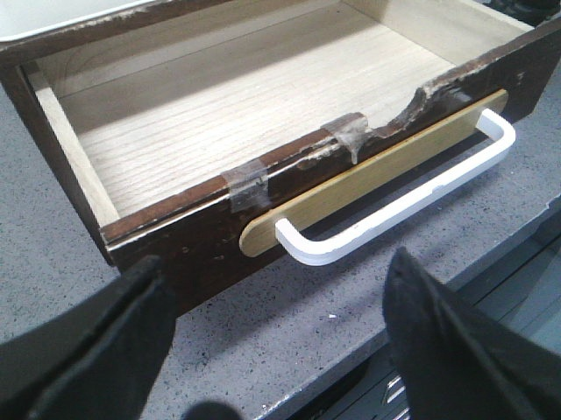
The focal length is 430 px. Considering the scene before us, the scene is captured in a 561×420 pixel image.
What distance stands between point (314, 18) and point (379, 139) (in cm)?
27.4

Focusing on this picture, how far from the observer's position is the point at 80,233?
421 millimetres

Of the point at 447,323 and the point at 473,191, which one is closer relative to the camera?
the point at 447,323

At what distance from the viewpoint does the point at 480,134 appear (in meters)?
0.30

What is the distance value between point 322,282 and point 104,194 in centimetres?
21.0

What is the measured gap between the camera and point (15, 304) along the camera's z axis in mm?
369

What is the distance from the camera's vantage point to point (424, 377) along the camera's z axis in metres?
0.09

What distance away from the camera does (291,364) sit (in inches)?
12.55

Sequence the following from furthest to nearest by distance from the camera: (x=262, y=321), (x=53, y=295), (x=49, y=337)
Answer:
(x=53, y=295)
(x=262, y=321)
(x=49, y=337)

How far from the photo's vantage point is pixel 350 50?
1.350 feet

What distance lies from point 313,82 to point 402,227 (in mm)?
156

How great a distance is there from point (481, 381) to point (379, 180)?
184 millimetres

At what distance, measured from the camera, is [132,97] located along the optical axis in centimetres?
37.5

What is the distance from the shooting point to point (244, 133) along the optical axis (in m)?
0.34

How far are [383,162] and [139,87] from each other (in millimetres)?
246

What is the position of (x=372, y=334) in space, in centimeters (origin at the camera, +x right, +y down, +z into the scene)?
(7.0, 11.1, 33.2)

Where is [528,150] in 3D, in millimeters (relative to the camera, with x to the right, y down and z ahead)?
(262, -43, 460)

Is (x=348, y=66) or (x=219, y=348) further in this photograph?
(x=348, y=66)

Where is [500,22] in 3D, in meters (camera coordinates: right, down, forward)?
(0.164, -0.126, 0.324)

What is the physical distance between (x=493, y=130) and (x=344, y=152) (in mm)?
117

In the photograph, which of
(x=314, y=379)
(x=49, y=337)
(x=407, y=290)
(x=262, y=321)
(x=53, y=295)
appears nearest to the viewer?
(x=49, y=337)

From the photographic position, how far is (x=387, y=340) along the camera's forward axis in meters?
0.35

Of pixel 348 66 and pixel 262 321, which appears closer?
pixel 262 321
